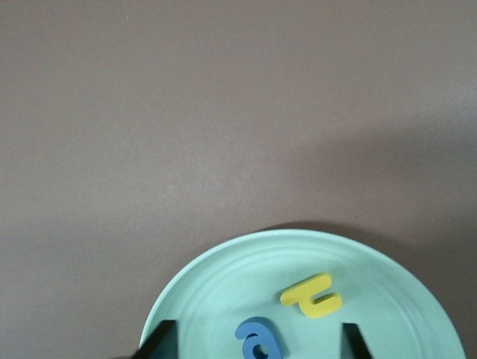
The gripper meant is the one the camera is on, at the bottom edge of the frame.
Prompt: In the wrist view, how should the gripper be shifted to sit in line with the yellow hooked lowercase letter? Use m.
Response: 0.029 m right and 0.011 m up, roughly.

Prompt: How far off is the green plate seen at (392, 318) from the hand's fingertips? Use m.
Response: Something like 0.092 m.

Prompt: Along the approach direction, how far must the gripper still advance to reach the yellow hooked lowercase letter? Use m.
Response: About 0.045 m.

